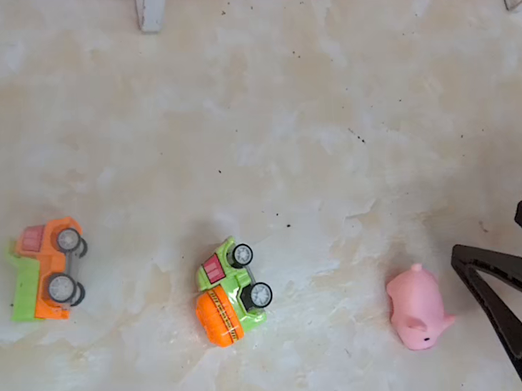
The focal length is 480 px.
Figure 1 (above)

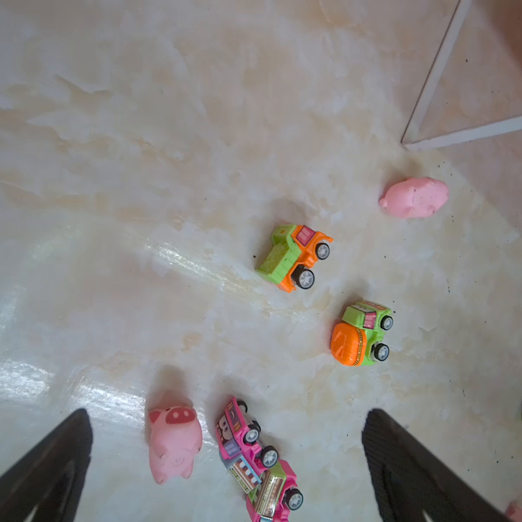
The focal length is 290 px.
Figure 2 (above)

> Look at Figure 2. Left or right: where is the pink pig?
Left
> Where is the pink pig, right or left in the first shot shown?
Right
